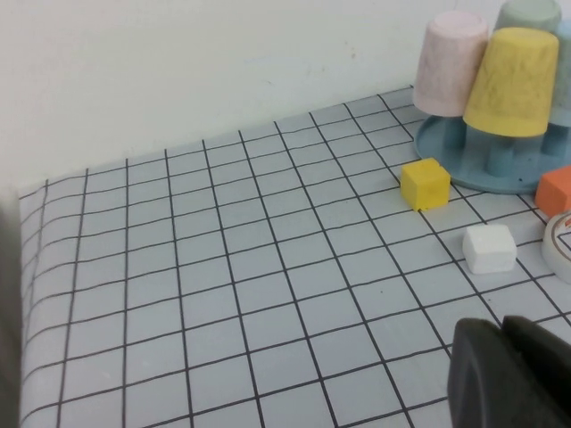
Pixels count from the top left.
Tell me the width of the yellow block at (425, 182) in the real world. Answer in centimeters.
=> I'd put it at 5.0 centimeters.
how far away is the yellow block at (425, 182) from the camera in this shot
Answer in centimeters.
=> Its depth is about 52.4 centimeters.
